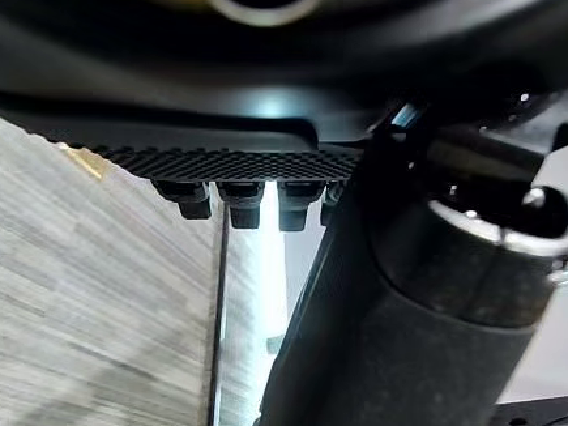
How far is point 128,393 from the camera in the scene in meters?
0.784

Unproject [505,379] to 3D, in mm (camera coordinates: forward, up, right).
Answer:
(68, -29, 39)

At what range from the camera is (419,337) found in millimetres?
64

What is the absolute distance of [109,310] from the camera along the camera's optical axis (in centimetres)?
81.2

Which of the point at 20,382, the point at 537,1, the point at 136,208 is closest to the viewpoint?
the point at 537,1

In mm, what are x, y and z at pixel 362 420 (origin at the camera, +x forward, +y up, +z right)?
(72, -39, 15)

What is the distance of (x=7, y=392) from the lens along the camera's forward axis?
0.573m

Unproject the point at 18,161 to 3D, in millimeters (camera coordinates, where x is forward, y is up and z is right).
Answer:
(739, 95, -502)

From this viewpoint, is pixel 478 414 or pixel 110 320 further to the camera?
pixel 110 320

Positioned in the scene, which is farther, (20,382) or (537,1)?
(20,382)

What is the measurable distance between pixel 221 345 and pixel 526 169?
1.182 metres

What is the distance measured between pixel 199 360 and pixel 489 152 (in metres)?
1.099

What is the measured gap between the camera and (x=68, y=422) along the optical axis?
0.646 metres

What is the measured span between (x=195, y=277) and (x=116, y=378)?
41.9cm

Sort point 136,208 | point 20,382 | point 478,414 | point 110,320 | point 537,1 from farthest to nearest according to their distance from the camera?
point 136,208, point 110,320, point 20,382, point 478,414, point 537,1

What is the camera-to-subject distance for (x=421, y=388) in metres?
0.067

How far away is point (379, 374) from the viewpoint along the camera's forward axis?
6.8 centimetres

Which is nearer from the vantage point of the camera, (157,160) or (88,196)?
(157,160)

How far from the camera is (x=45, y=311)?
2.228ft

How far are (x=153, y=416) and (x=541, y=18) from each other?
967 millimetres

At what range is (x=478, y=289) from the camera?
0.060 meters

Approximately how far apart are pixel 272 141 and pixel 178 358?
3.318ft

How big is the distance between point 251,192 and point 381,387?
86 mm
